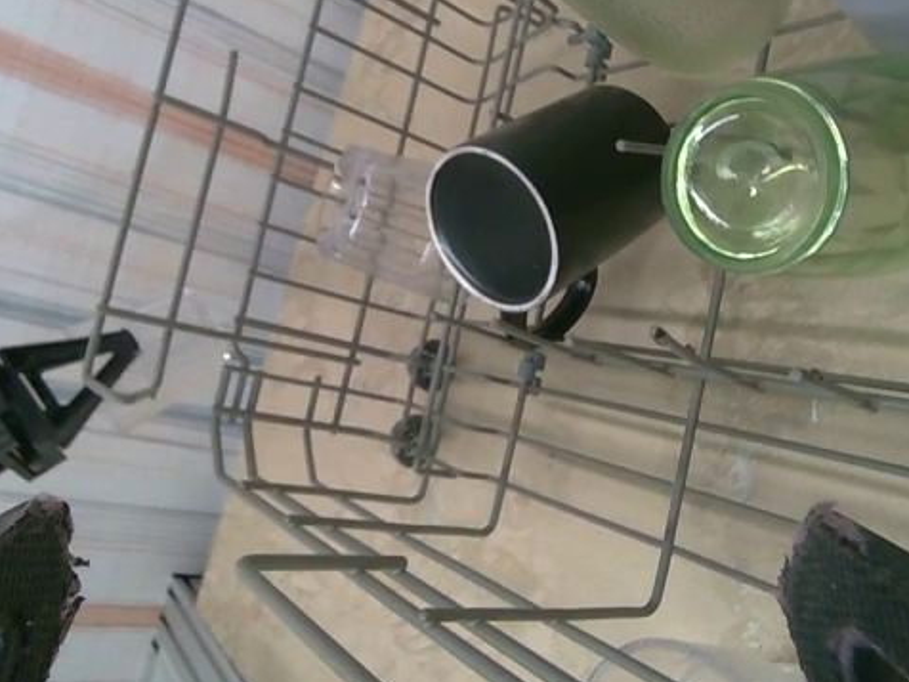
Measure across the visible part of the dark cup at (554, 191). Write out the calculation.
True size ≈ 7.4 cm
Edges: (518, 119), (592, 268)
Size in the image = √((592 - 518)² + (268 - 119)²) = 166 px
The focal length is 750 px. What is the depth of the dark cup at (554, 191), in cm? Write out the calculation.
Distance from the camera = focal length × true size / size in the image = 750 × 7.4 / 166 = 33.4 cm
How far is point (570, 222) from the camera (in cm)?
31.6
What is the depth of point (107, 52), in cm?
73.3
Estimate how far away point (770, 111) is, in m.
0.235
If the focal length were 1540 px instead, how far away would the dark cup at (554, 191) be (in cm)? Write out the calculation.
Distance from the camera = focal length × true size / size in the image = 1540 × 7.4 / 166 = 68.7 cm
